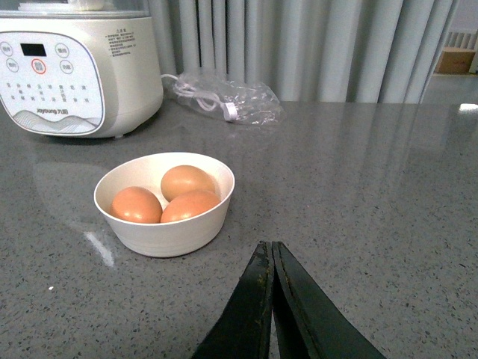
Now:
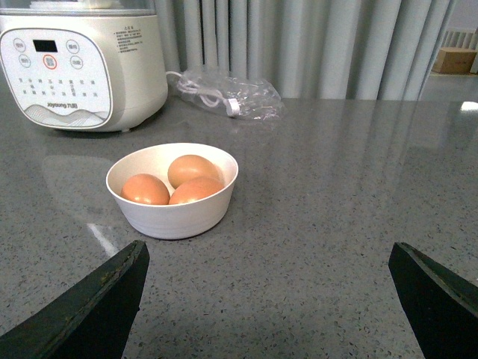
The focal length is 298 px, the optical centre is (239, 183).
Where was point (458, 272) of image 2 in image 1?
[469, 293]
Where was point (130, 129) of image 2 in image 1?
[124, 135]
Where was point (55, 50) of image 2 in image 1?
[44, 54]
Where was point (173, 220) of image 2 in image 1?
[165, 238]
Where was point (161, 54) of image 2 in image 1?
[156, 57]
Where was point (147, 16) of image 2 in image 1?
[141, 18]
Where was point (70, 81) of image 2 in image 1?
[60, 86]
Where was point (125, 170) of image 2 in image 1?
[115, 183]
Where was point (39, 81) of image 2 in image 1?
[28, 86]
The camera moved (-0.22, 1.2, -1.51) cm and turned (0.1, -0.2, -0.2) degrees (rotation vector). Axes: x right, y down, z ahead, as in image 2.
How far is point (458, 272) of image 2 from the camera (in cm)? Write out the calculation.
In image 1: (469, 293)
Lens distortion: small
Corrected for the turn = (469, 293) rotated by (-0.1, 0.2, 0.2) degrees = (470, 295)
Disparity in y = 295 - 272 = 23 px
Pixels from centre = 295 - 183 = 112 px
Depth = (focal length * move down - pixels from centre * move ahead) / disparity = (298 * 1.2 - 112 * (-1.51)) / 23 = (357.6 - (-169.12)) / 23 = 526.72 / 23 = 22.9 cm
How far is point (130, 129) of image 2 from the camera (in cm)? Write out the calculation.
In image 1: (124, 135)
Lens distortion: small
Corrected for the turn = (124, 135) rotated by (-0.1, 0.2, 0.2) degrees = (125, 135)
Disparity in y = 135 - 129 = 6 px, too small to triangulate
Estimated depth ≈ 48.9 cm
